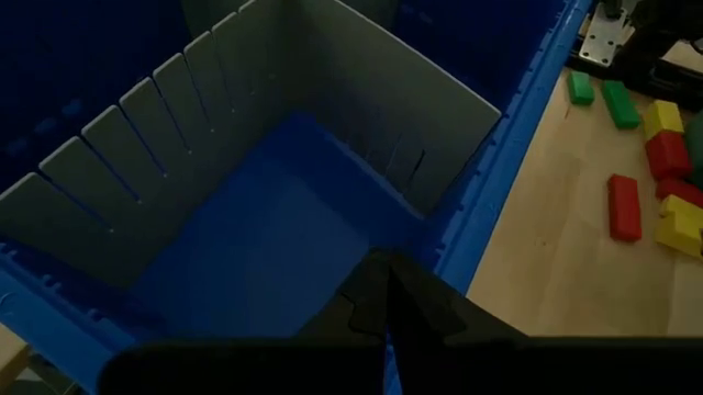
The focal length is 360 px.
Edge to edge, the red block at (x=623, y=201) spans 3.5 cm.
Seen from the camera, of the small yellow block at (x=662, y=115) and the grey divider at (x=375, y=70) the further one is the small yellow block.
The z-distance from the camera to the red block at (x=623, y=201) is 45.3 cm.
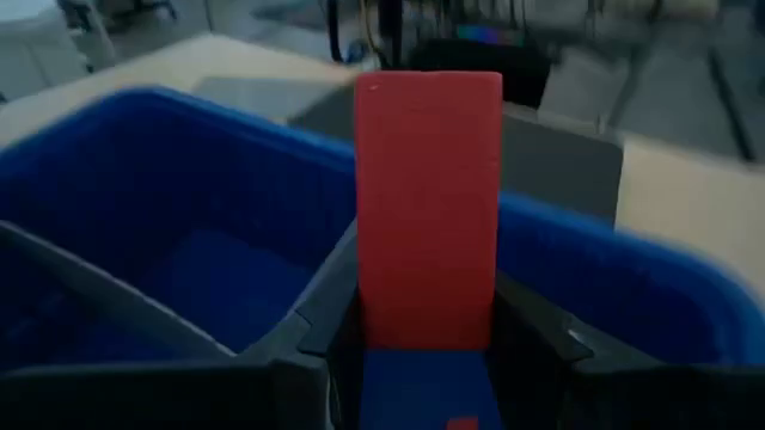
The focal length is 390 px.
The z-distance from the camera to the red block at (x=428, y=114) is 7.9 cm.
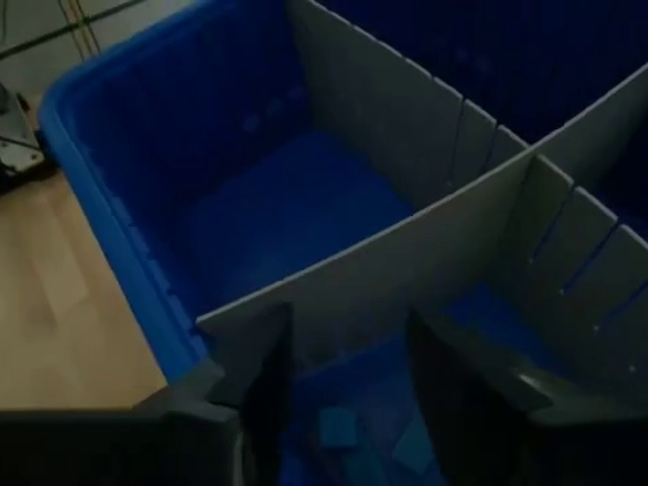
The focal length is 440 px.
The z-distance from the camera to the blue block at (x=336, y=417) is 37.4 cm.
